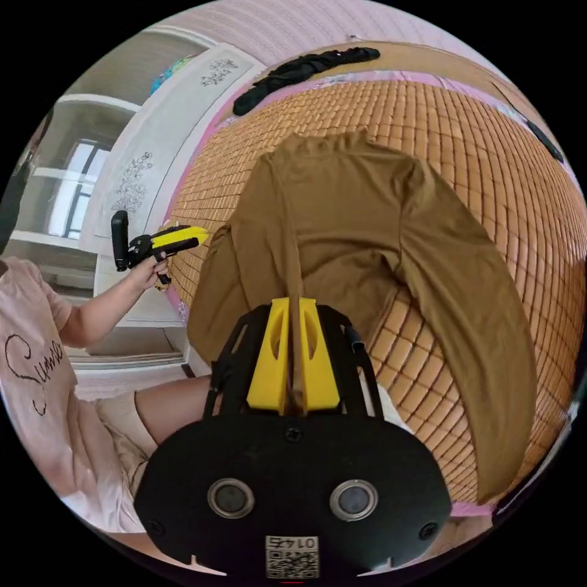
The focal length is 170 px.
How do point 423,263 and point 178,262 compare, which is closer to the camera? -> point 423,263
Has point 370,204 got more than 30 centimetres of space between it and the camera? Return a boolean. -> false
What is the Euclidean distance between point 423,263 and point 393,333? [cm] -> 6.2 centimetres
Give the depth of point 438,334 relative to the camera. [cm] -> 10.2 centimetres
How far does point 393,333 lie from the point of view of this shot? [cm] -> 12.4 centimetres
